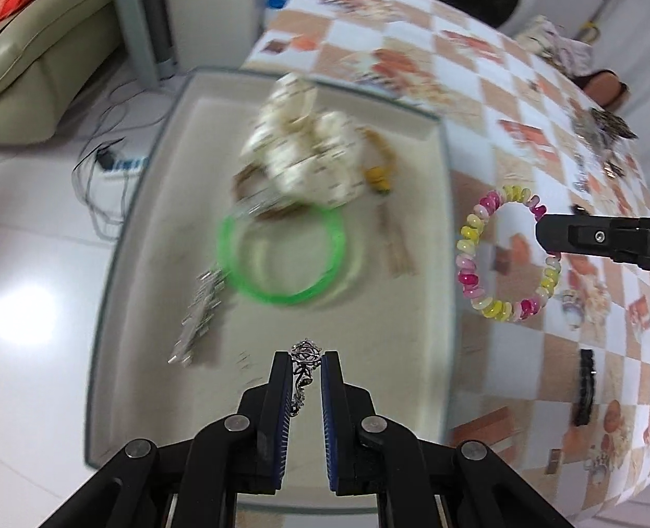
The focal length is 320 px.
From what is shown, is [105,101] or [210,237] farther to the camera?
[105,101]

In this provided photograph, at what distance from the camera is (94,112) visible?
0.800 meters

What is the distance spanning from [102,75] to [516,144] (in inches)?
51.67

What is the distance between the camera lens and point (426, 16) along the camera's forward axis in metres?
0.359

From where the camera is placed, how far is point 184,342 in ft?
0.571

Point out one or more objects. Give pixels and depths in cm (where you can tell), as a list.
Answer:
- silver clip (200, 314): 18.2 cm
- black hair clip (584, 387)
- silver openwork ring (304, 366)
- green bangle (284, 256)
- cream tray (137, 215): 17.5 cm
- bracelet (503, 256)

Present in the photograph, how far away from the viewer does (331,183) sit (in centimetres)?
19.2

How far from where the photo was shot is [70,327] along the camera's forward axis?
24.45 inches

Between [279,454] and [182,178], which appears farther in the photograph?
[182,178]

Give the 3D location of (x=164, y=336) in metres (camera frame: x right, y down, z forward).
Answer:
(-0.098, 0.044, 0.177)

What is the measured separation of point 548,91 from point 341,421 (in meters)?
0.576

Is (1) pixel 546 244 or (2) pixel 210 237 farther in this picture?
(2) pixel 210 237

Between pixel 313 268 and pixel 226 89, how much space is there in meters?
0.166

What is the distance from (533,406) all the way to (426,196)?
20.5cm

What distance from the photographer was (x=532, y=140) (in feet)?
1.048

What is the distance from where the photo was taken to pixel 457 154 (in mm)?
278

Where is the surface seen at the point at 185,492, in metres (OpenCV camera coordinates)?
(-0.026, 0.043, 0.045)

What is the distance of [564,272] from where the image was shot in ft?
0.879
